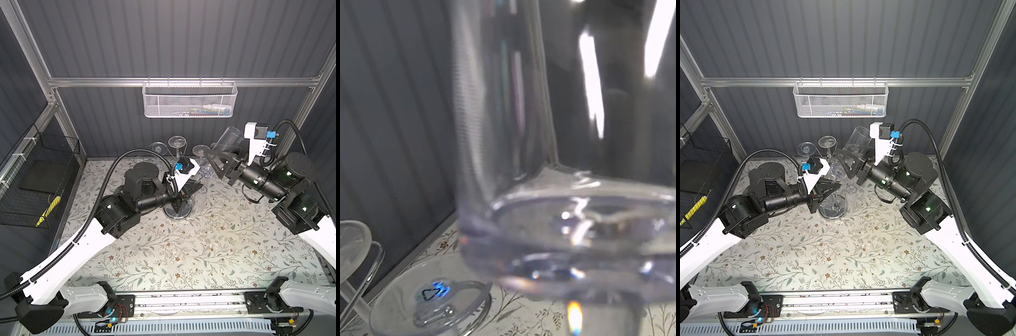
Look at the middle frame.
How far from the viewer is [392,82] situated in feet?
2.30

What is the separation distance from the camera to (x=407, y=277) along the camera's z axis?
0.26 m

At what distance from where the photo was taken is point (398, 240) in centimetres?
77.3

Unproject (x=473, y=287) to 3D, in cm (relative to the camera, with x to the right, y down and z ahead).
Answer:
(-1.9, 6.9, 24.1)

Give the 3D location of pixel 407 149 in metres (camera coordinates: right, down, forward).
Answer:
(-0.169, -0.028, 0.747)

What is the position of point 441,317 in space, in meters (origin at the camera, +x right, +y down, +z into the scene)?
(-0.035, 0.080, 0.225)

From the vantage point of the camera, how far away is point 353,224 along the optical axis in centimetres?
31.7

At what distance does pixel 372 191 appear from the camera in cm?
71.2

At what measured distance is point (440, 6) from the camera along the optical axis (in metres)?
0.74

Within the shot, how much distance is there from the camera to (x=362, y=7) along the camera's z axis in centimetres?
63.7

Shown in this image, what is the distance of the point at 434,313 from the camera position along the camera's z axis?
0.752 ft

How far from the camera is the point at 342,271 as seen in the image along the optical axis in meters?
0.28
